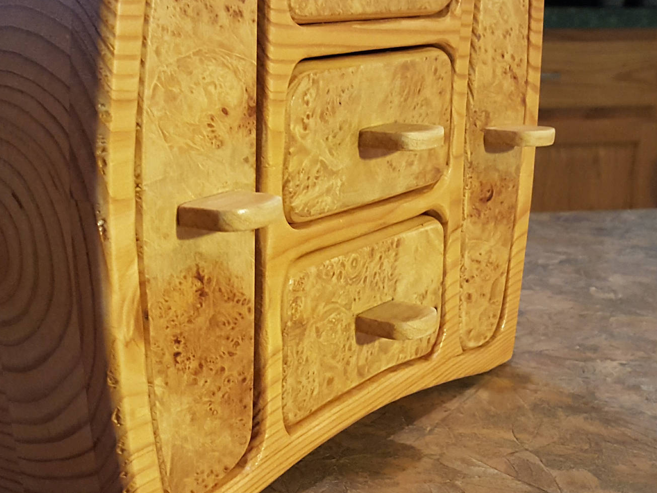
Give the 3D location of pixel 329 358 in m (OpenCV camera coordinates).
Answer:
(0.00, 0.07, 0.62)

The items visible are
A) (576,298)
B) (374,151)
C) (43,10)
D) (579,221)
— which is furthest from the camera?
(579,221)

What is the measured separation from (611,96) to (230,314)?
2.08 meters

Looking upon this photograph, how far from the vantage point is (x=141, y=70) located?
0.45 metres

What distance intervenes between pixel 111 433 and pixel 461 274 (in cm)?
33

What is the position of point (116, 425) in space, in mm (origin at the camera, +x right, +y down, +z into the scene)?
(-96, 80, 469)

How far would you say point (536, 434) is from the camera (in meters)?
0.64

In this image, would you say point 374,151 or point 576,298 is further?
point 576,298

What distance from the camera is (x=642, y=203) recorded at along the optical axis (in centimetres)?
254

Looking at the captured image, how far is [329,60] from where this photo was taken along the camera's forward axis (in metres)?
0.57

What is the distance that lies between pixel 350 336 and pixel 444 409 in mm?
99

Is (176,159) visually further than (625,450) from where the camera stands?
No

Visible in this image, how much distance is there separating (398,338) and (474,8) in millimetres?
227

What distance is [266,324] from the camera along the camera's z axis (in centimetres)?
56

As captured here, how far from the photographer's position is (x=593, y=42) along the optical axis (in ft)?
7.84

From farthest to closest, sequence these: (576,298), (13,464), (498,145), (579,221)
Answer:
(579,221), (576,298), (498,145), (13,464)

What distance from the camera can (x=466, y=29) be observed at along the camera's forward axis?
68 centimetres

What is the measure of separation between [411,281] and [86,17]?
1.04ft

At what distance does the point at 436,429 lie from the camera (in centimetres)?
65

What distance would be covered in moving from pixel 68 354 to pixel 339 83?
0.21 metres

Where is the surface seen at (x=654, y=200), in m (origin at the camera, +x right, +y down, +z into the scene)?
(0.78, -0.11, 2.56)

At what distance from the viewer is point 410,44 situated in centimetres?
64

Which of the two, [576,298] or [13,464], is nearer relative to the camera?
[13,464]
